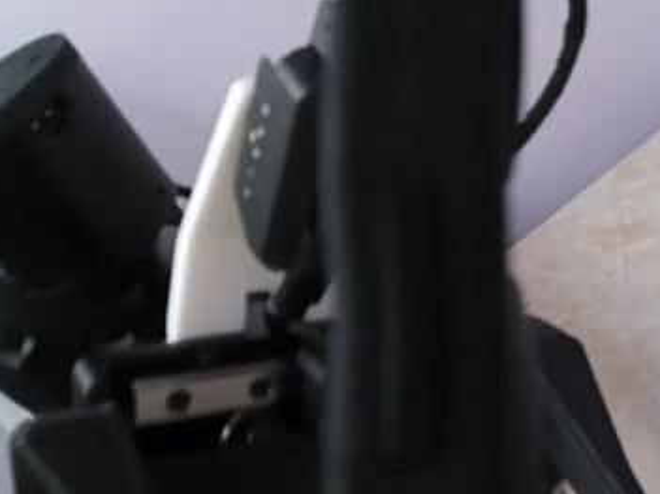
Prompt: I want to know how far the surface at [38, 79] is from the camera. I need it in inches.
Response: 9.8in

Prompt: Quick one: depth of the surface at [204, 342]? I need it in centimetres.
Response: 22.1cm

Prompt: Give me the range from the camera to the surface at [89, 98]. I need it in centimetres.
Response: 26.1cm

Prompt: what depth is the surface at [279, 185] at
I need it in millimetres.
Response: 188mm

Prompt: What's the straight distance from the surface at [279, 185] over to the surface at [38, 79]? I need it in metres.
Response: 0.096m

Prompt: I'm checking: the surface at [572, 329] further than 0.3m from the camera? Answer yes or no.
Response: yes

